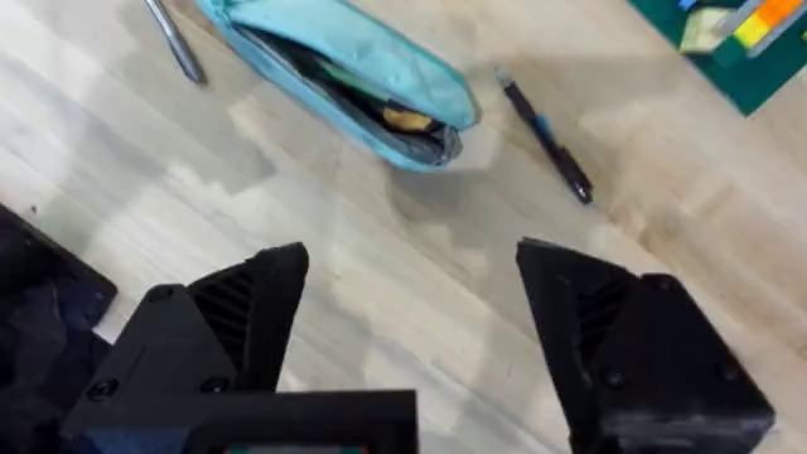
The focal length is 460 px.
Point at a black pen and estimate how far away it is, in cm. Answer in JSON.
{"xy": [561, 158], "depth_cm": 40.3}
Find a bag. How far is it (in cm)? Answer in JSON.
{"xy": [391, 93], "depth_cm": 34.0}
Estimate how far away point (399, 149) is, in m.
0.369
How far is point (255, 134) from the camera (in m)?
0.439
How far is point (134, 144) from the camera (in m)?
0.456
